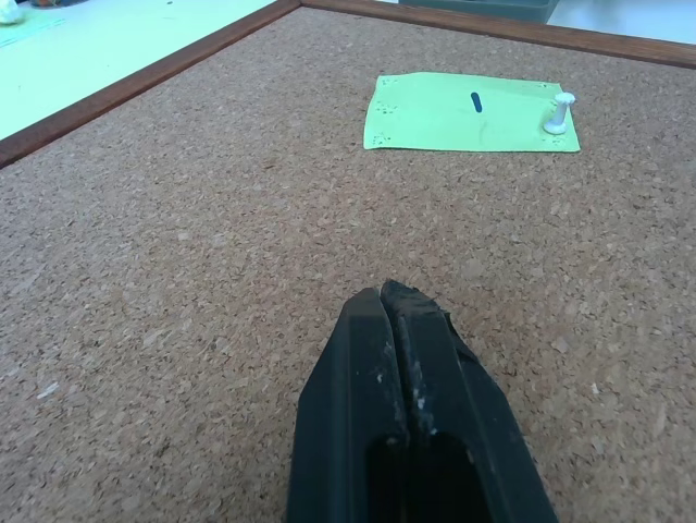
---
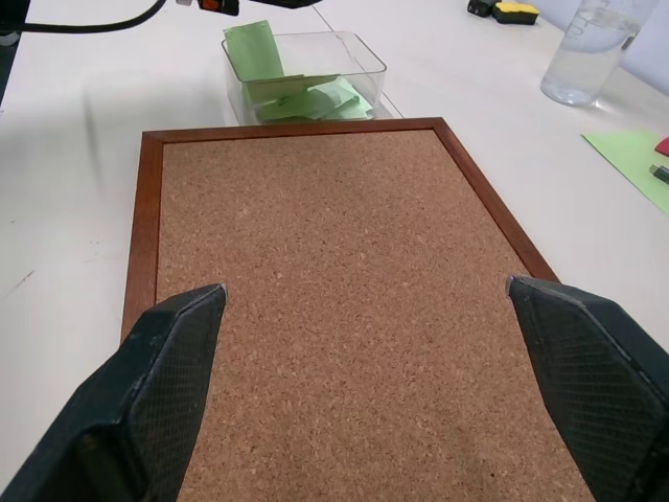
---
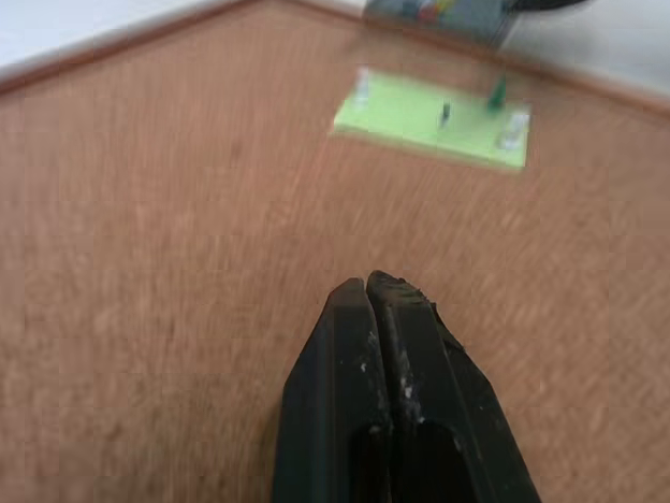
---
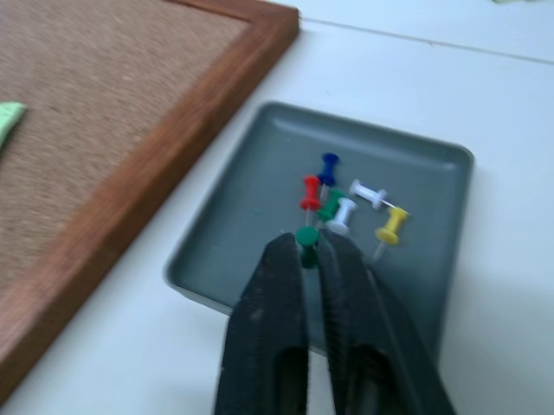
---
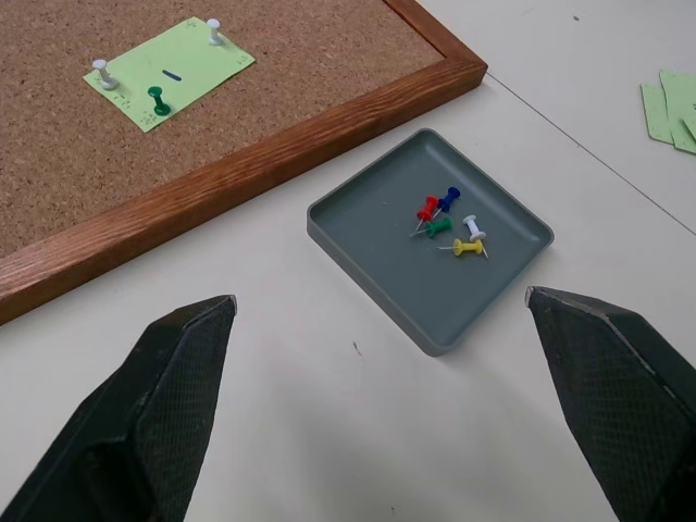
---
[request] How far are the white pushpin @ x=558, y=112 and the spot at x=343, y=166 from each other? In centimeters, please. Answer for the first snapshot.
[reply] About 7.9cm.
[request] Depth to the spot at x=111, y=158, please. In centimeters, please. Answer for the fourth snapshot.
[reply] About 15.1cm.
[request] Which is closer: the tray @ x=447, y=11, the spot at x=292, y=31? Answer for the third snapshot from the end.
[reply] The spot at x=292, y=31.
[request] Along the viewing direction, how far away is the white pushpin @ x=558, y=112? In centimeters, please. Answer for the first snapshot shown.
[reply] About 15.0cm.
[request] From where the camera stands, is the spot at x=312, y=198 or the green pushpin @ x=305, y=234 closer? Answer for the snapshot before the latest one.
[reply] The green pushpin @ x=305, y=234.
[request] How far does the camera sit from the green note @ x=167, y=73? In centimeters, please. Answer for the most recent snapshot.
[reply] About 22.7cm.
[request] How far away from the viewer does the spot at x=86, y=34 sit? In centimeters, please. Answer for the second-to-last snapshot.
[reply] About 20.1cm.
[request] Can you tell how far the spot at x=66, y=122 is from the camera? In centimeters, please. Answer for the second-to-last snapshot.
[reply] About 16.3cm.
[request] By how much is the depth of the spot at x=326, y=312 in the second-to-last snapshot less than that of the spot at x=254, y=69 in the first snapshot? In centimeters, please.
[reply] 13.4cm.
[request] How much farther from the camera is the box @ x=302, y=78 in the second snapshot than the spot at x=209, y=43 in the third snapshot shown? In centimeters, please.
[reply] 12.6cm.
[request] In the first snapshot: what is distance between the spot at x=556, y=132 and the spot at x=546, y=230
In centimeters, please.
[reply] About 5.1cm.
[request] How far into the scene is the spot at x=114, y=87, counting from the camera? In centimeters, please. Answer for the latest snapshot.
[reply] About 21.8cm.
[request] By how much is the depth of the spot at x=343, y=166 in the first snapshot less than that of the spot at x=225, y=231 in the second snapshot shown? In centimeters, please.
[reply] 14.4cm.
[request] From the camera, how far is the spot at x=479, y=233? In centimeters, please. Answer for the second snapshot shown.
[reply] About 32.1cm.
